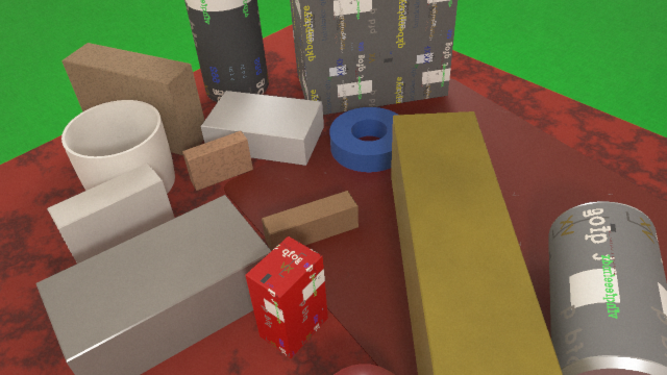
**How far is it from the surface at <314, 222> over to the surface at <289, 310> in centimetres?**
9.8 centimetres

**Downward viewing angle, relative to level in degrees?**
43 degrees

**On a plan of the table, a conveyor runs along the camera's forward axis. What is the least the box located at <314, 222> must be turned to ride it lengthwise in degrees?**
70 degrees

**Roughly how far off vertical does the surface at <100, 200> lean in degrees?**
90 degrees

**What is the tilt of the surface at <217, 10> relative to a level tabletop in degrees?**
90 degrees

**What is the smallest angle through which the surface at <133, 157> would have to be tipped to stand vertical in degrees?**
0 degrees

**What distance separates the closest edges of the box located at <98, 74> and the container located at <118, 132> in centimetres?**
0.9 centimetres

